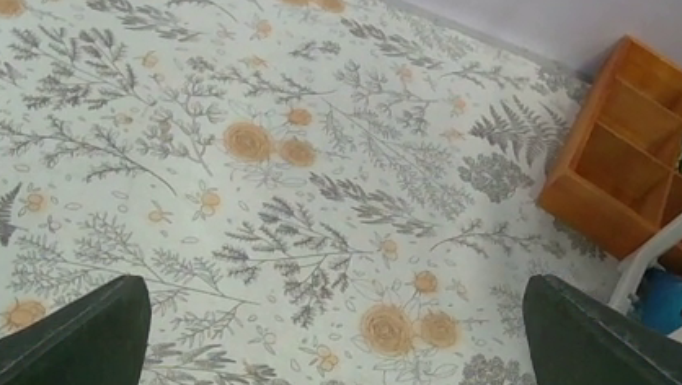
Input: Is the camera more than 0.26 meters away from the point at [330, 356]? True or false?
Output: true
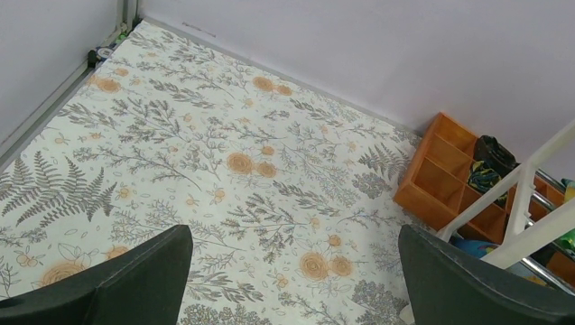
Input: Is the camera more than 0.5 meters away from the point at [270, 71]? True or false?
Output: true
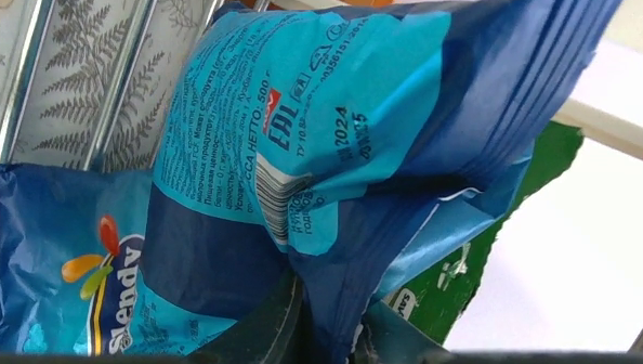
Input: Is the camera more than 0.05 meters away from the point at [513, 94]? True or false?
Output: true
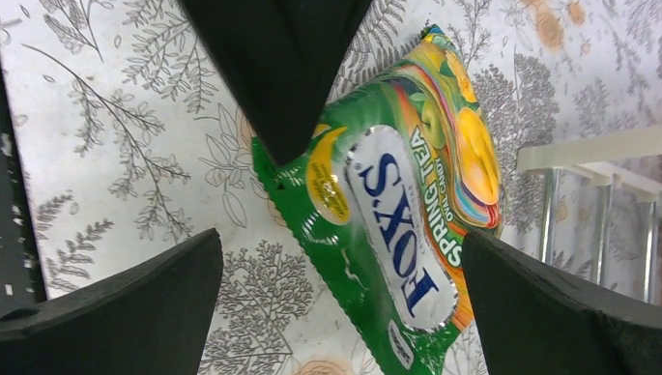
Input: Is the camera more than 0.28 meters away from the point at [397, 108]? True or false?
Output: false
